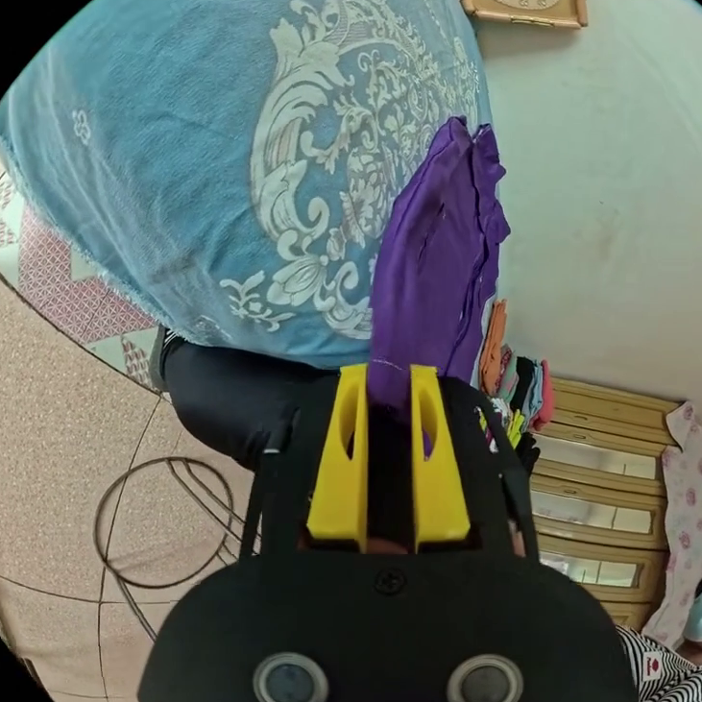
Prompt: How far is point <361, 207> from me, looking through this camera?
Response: About 0.251 m

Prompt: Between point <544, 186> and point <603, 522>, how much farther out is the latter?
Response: About 0.300 m

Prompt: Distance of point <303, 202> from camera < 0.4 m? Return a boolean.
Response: True

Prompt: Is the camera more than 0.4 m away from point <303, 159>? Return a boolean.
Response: False

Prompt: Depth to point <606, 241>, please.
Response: About 1.000 m

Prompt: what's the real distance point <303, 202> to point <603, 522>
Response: About 2.866 m

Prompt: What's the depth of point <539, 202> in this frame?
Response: About 1.085 m

